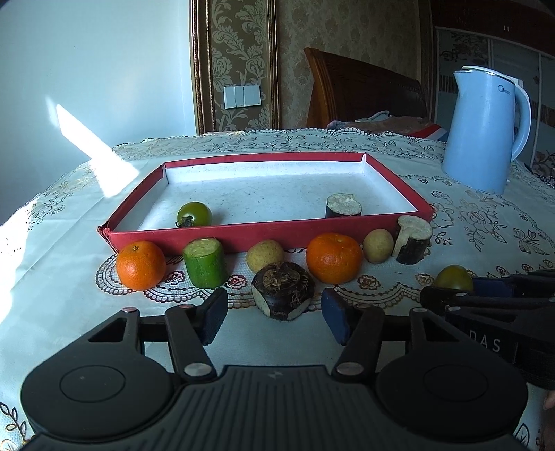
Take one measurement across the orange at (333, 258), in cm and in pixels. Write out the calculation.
Real span ≈ 4.3 cm
Edge pixels: (306, 254), (361, 263)
Span in pixels = √((361 − 306)² + (263 − 254)²) = 56 px
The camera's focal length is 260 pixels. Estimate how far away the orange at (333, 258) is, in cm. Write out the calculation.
Depth = focal length × real span / span in pixels = 260 × 4.3 / 56 = 20.0 cm
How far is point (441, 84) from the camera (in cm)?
254.3
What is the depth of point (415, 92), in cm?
195.7
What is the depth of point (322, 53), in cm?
112.4
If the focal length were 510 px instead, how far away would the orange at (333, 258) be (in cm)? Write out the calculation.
Depth = focal length × real span / span in pixels = 510 × 4.3 / 56 = 39.2 cm
